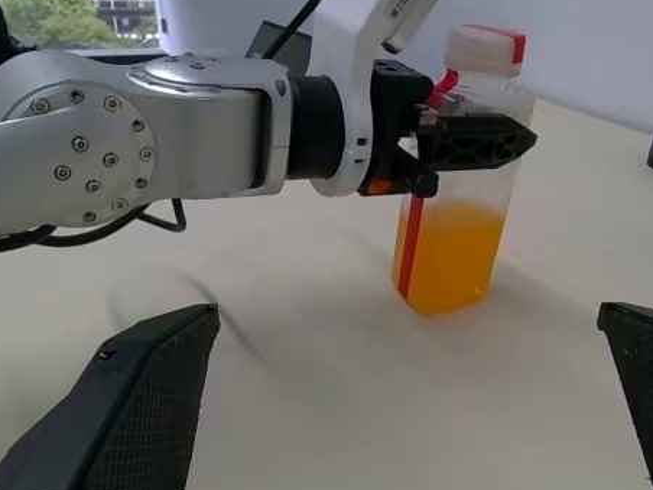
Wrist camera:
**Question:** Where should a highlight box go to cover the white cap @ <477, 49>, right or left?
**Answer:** Right

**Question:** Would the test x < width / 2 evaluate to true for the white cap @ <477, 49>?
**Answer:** No

